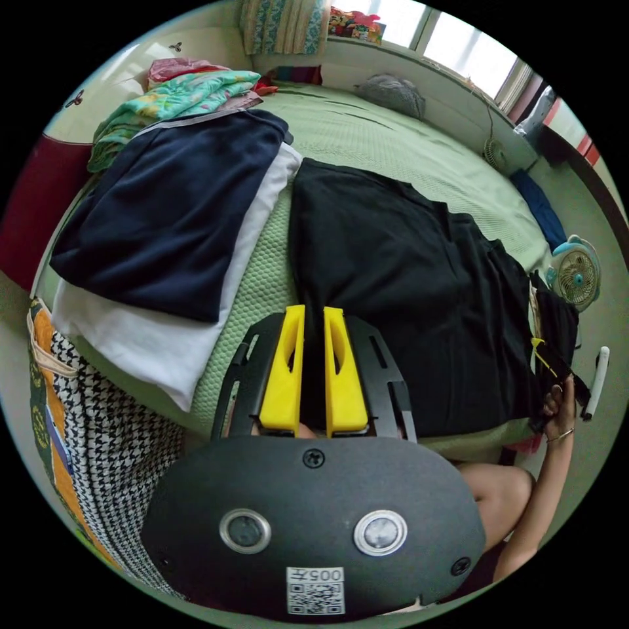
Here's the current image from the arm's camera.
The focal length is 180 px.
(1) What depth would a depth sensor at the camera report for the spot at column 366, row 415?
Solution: 6.5 cm
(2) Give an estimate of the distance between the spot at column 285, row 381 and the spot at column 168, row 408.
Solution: 23.5 cm
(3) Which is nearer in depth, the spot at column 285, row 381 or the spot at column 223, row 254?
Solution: the spot at column 285, row 381
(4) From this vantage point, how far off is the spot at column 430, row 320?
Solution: 21.7 cm
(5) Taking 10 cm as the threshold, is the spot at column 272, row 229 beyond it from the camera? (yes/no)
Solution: yes
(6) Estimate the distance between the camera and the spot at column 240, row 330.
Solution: 19.7 cm
